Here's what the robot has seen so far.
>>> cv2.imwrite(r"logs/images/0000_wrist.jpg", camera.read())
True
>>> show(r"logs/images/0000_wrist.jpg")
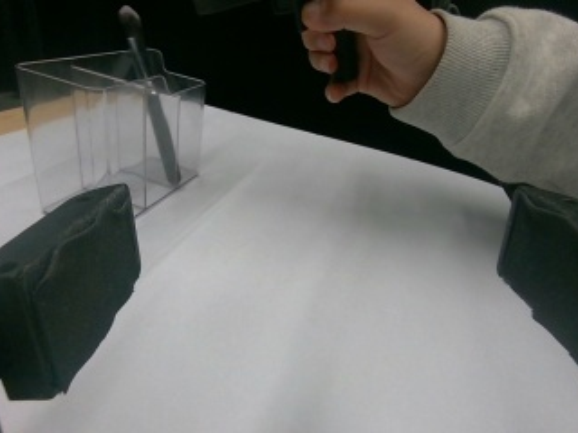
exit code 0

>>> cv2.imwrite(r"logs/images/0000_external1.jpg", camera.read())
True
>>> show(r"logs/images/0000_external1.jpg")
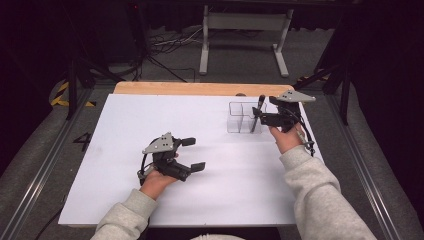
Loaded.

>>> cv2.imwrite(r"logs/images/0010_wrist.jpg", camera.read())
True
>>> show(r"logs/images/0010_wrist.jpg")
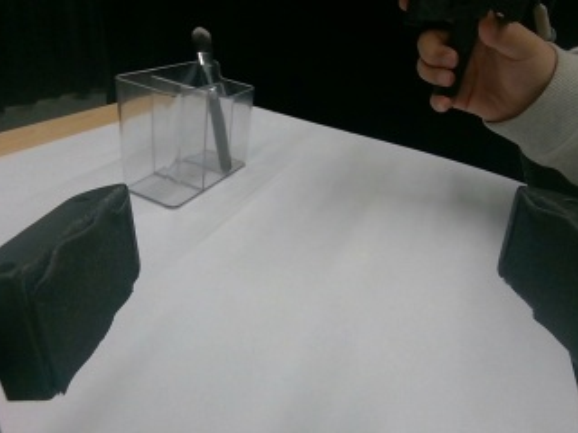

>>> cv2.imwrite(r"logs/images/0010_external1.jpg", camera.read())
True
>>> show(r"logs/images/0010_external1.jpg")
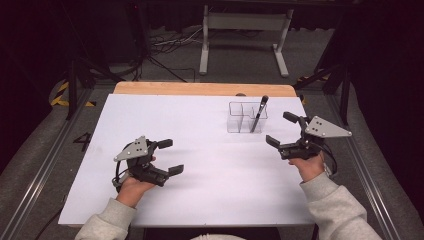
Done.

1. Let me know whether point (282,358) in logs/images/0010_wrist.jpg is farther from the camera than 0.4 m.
Nope
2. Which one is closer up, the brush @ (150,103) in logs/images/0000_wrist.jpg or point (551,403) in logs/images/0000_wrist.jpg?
Point (551,403) in logs/images/0000_wrist.jpg
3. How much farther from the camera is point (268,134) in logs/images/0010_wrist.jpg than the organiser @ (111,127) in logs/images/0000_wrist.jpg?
0.309 m
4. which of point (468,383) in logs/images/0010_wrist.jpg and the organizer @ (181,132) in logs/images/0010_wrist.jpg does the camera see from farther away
The organizer @ (181,132) in logs/images/0010_wrist.jpg
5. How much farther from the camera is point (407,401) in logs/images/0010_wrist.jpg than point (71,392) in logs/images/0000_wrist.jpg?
0.040 m
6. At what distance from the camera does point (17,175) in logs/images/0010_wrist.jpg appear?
0.356 m
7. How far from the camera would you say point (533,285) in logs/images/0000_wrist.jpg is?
0.081 m
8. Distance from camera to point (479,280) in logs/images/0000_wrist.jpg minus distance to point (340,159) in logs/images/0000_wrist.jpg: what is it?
-0.180 m
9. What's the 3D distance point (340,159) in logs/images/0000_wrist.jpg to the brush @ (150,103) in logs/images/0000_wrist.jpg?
0.268 m
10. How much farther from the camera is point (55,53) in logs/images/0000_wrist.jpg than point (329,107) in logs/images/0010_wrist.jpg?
0.511 m
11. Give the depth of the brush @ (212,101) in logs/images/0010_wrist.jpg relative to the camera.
0.336 m
